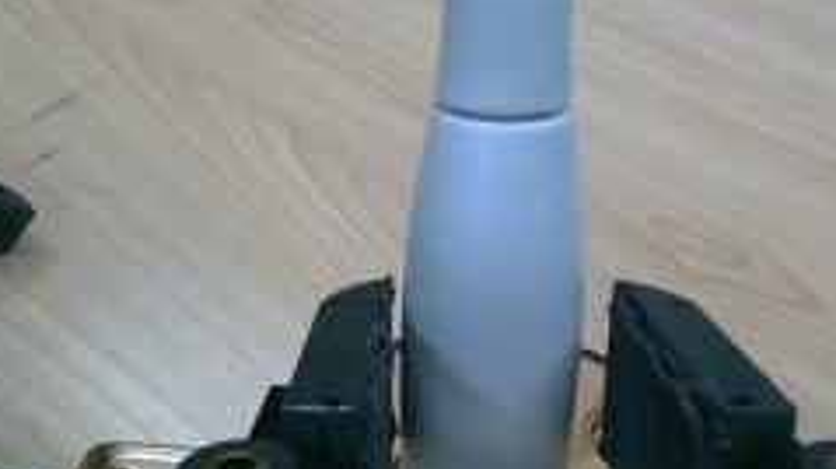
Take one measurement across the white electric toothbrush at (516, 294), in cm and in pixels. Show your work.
Real size ≈ 2.1 cm
Opposite edges: (404, 294), (582, 294)
Size in pixels = 582 − 404 = 178 px
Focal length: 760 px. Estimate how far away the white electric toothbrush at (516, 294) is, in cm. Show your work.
Depth = focal length × real size ÷ size in pixels = 760 × 2.1 ÷ 178 = 9.0 cm
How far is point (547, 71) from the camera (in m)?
0.081
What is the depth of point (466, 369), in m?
0.089
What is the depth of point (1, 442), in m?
0.216
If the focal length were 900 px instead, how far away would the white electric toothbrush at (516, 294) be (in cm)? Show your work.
Depth = focal length × real size ÷ size in pixels = 900 × 2.1 ÷ 178 = 10.6 cm
